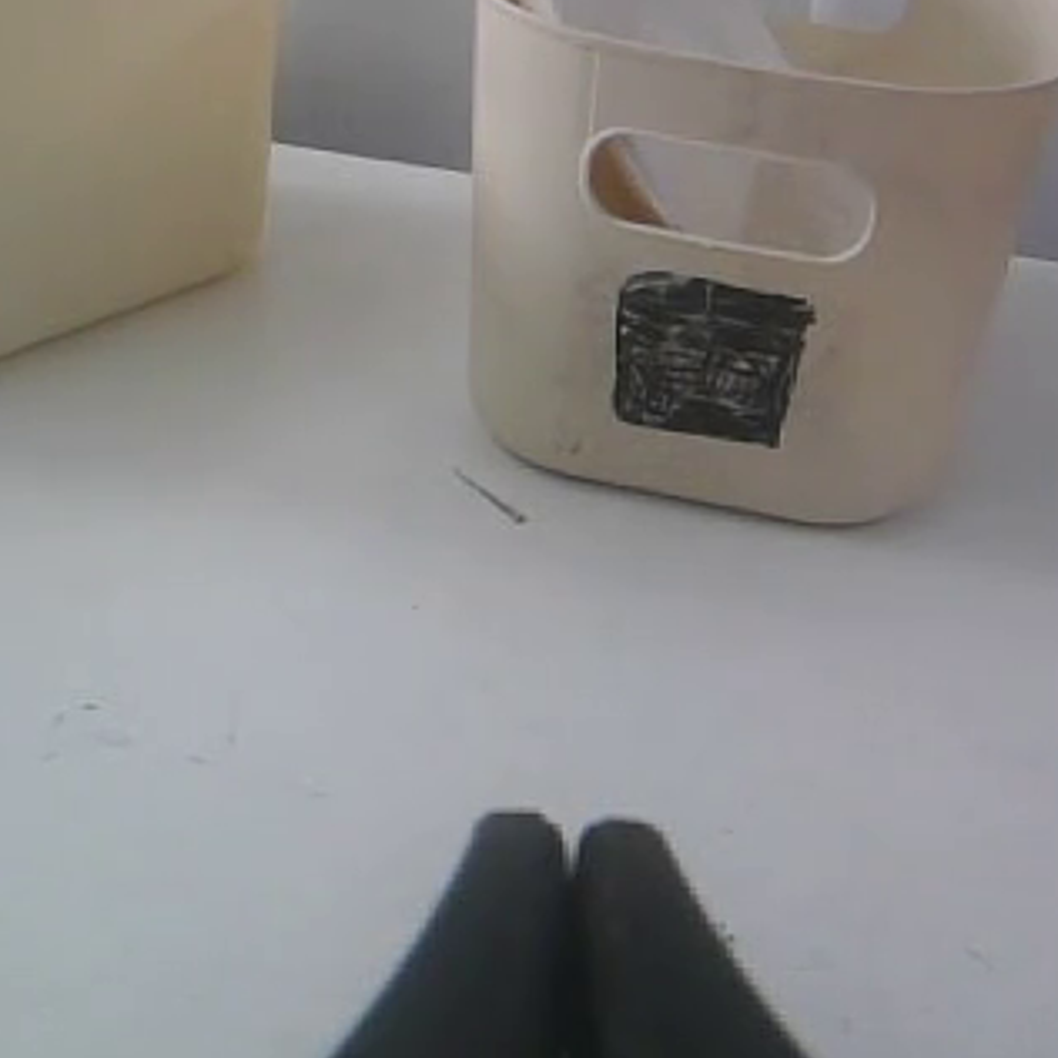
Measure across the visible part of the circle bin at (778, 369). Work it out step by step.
True span ≈ 16.0 cm
Opposite edges: (474, 154), (1011, 231)
Span in pixels = √((1011 − 474)² + (231 − 154)²) = 542 px
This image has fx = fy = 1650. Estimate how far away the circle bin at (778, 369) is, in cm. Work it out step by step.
Distance = focal length × true span ÷ span in pixels = 1650 × 16.0 ÷ 542 = 48.7 cm
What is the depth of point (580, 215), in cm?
48.4
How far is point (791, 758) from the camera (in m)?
0.438
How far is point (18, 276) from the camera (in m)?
0.559
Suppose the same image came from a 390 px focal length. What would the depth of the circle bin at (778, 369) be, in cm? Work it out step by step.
Distance = focal length × true span ÷ span in pixels = 390 × 16.0 ÷ 542 = 11.5 cm
